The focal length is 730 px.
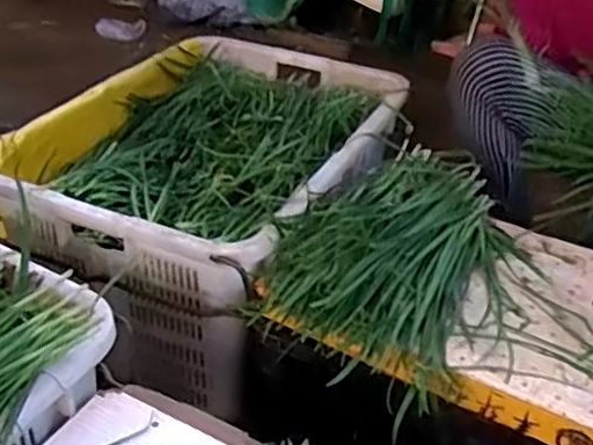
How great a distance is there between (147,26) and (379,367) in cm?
177.7

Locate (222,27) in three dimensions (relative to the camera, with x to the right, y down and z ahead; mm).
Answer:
(-237, -627, 2352)

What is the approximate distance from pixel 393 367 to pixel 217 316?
10.23 inches

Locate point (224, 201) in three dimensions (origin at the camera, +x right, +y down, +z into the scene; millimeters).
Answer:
(-104, -31, 1049)

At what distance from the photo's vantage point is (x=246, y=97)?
1.32 meters

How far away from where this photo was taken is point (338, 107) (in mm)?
1254

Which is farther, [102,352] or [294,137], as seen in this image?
[294,137]

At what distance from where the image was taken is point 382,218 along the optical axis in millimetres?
933

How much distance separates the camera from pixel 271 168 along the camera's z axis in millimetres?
1104

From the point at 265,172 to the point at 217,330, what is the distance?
26.5 centimetres

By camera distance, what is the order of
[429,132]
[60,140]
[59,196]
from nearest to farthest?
1. [59,196]
2. [60,140]
3. [429,132]

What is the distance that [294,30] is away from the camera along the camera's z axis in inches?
91.17

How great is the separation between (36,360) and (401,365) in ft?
1.23

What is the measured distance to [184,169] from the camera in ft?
3.75

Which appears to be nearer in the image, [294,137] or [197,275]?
[197,275]

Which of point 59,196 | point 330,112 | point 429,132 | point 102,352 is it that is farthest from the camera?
point 429,132

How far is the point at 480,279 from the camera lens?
2.997ft

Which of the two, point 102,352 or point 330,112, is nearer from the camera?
point 102,352

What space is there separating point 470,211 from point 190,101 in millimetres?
570

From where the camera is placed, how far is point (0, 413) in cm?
61.6

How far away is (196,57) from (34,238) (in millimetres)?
564

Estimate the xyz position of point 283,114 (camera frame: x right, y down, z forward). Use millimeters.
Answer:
(-23, -186, 1263)

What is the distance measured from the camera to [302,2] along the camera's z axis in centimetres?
227.6
